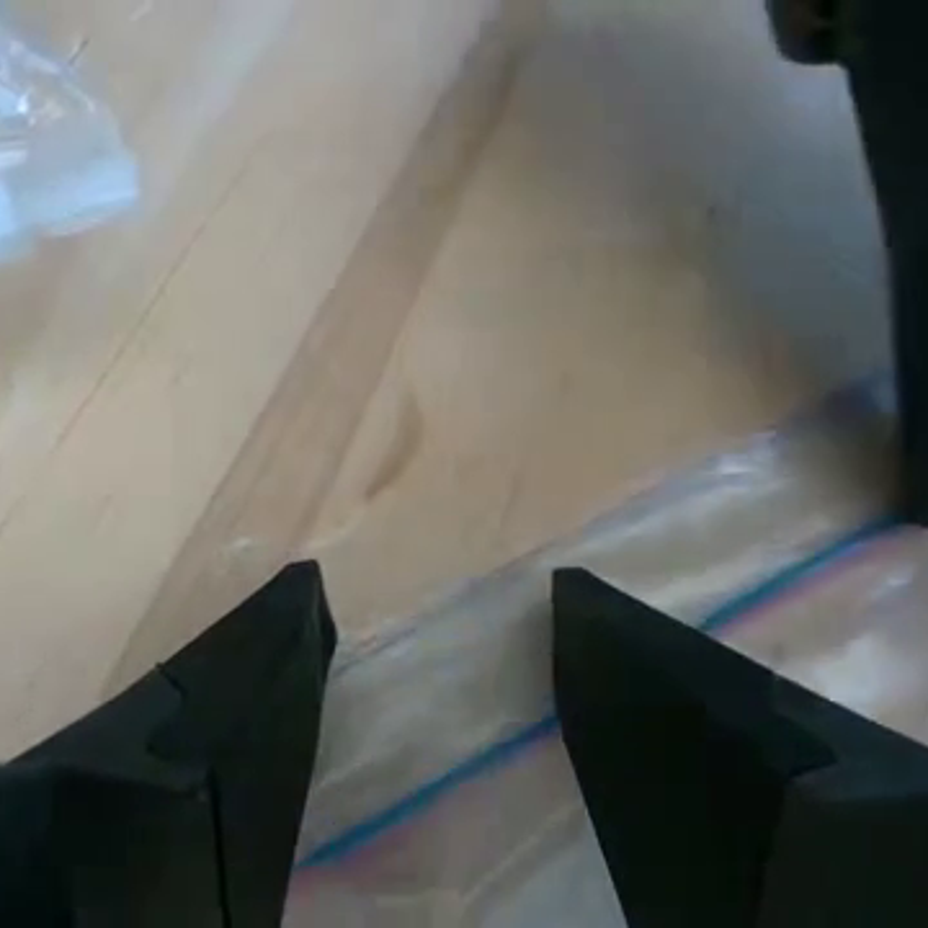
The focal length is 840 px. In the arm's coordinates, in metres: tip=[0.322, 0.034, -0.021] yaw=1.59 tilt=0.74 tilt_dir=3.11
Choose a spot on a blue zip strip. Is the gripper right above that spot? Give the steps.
Blue zip strip: at (338, 849)
Where the gripper would land: (417, 621)
Offset right in the picture ≈ -0.011 m
Offset up in the picture ≈ -0.028 m
Picture right, in the arm's axes = (cos(yaw), sin(yaw)) = (cos(1.59), sin(1.59)) = (-0.019, 1.000)
Picture up, in the arm's axes = (-sin(yaw), cos(yaw)) = (-1.000, -0.019)
Move = offset right × picture right + offset up × picture up = -0.011 × (-0.019, 1.000) + (-0.028) × (-1.000, -0.019) = (0.028, -0.010) m
Goal = tip + move = (0.322, 0.034) + (0.028, -0.010) = (0.350, 0.024) m
Distance to move = √(0.028² + (-0.010)²) = 0.030 m
Lined up (within 0.02 m)? 0.030 ≥ 0.02, so no
